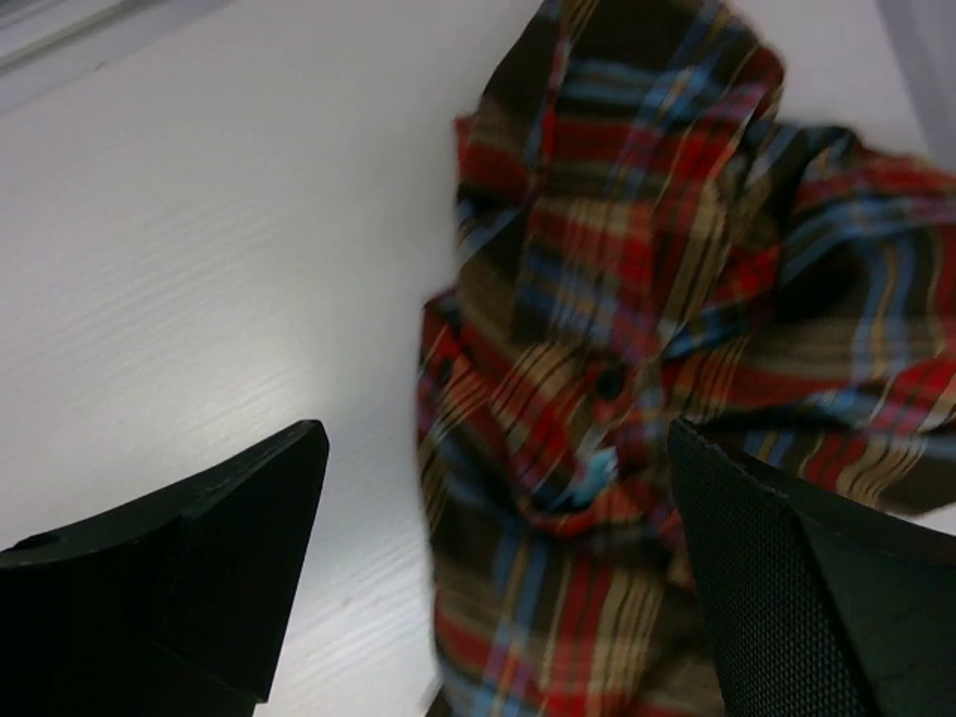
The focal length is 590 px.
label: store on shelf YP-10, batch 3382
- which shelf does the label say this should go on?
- it should go on shelf YP-10.
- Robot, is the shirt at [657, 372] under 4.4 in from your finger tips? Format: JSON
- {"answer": false}
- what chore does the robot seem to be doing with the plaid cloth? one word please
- folding
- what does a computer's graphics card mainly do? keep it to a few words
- renders images for display
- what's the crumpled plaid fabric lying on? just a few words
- a pale, smooth surface
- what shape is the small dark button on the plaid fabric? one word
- round
